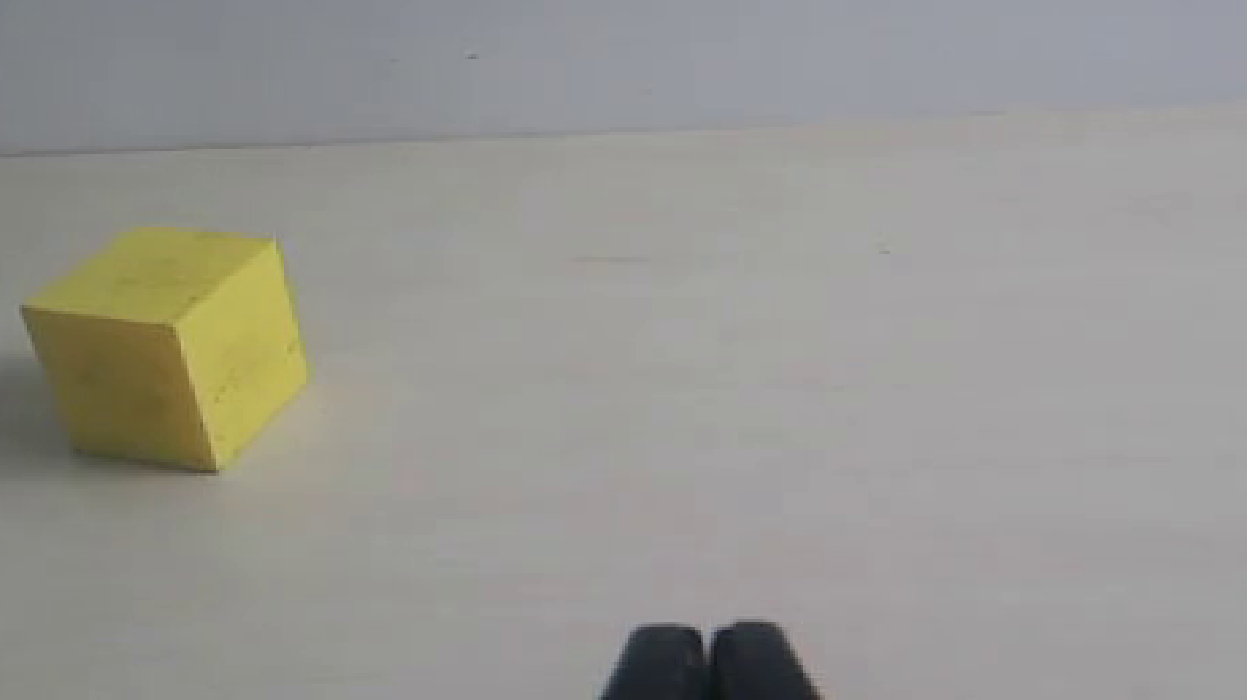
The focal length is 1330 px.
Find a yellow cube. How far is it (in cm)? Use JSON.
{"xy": [169, 350], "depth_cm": 43.9}
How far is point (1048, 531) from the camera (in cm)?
41.9
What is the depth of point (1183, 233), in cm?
57.7
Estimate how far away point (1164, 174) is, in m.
0.630
